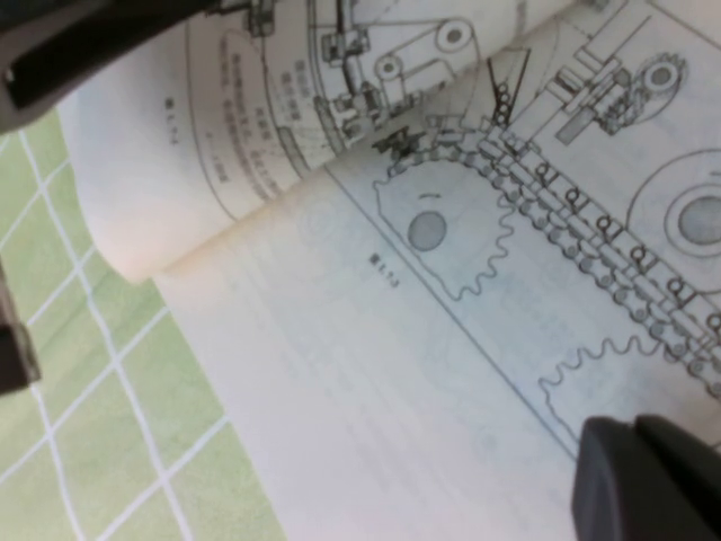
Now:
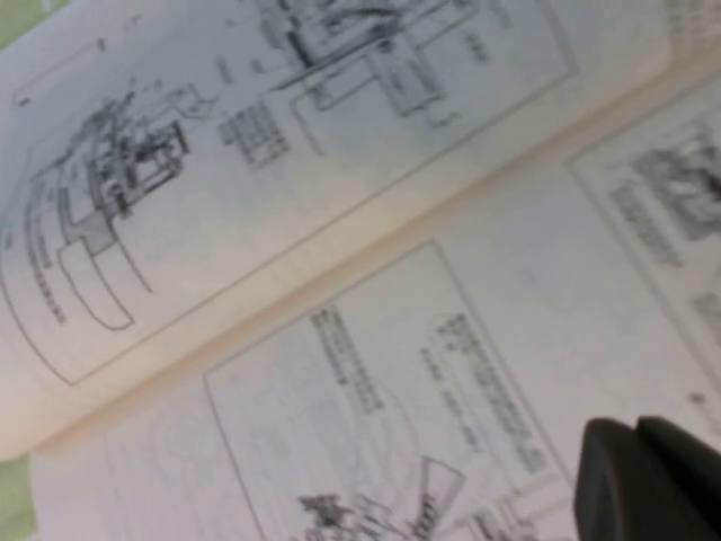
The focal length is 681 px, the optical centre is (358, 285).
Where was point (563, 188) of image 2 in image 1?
out of view
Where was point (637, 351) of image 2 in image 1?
out of view
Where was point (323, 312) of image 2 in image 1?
out of view
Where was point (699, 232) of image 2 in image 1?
out of view
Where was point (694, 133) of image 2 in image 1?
out of view
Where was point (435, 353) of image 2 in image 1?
out of view
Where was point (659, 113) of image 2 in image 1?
out of view
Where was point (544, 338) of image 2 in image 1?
out of view
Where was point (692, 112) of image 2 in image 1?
out of view
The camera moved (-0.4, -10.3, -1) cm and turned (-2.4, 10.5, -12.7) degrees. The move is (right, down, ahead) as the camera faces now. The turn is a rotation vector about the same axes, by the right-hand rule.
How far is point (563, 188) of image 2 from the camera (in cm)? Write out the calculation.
Match in image 1: out of view, so can't triangulate
Depth by eye ≈ 18.3 cm
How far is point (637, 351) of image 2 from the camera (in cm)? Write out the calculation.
Match in image 1: out of view, so can't triangulate
Depth by eye ≈ 16.8 cm
